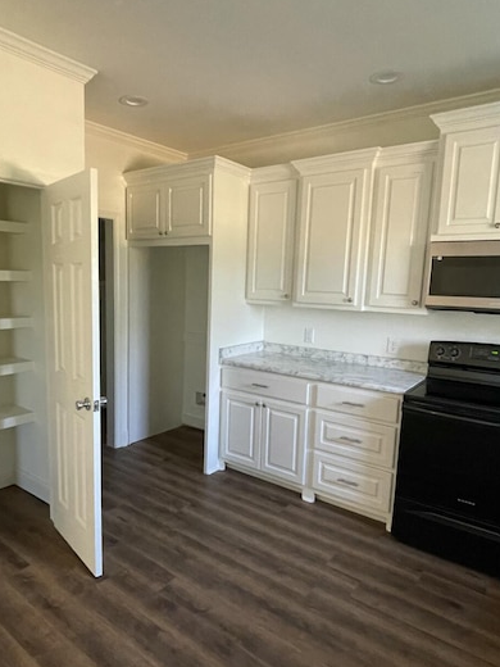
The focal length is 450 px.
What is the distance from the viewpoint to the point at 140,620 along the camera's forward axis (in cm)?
201

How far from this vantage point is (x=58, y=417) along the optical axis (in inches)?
100

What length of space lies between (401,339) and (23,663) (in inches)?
114

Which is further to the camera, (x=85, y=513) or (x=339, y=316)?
(x=339, y=316)

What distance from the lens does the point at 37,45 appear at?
7.46ft

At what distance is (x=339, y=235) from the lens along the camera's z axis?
10.7 feet

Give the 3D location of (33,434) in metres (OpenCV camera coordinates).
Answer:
(-1.52, 0.71, 3.01)

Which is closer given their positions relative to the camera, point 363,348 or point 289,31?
point 289,31

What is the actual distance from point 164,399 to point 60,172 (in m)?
2.60

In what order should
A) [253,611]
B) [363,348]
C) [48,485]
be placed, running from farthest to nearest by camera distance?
[363,348], [48,485], [253,611]

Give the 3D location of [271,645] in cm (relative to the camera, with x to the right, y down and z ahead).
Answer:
(9, 137, 194)

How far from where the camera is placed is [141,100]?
9.92ft

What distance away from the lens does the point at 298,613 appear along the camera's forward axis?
2.14 metres

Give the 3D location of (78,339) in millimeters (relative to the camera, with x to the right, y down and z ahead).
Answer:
(-893, 33, 2257)

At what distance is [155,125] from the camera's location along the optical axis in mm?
3512

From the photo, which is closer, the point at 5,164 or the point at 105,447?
the point at 5,164

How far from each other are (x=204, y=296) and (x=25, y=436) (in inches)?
85.3

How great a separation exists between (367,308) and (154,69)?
2.02 meters

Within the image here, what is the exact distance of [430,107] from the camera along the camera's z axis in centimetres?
313

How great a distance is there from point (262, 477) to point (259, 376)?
82cm

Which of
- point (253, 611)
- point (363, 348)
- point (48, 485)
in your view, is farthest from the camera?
point (363, 348)

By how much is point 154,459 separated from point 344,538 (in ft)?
5.75

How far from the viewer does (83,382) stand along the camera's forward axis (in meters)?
2.25
